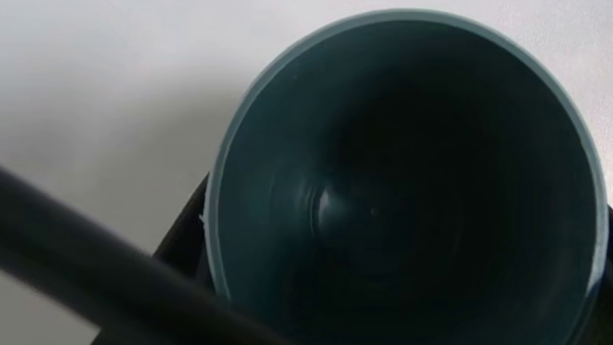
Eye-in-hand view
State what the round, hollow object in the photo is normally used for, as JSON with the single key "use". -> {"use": "holding drinks"}
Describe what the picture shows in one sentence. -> A dark teal cup is seen from above, looking into its empty interior, with black gripper parts around it and a pale, whitish surface beneath.
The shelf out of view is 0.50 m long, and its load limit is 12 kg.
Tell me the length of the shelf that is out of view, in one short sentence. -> The shelf is 0.50 m long.
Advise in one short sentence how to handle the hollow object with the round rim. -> Grip it gently by the sides and keep it upright.
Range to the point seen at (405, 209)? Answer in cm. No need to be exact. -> About 16 cm.
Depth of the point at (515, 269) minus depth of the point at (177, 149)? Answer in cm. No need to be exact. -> About -9 cm.
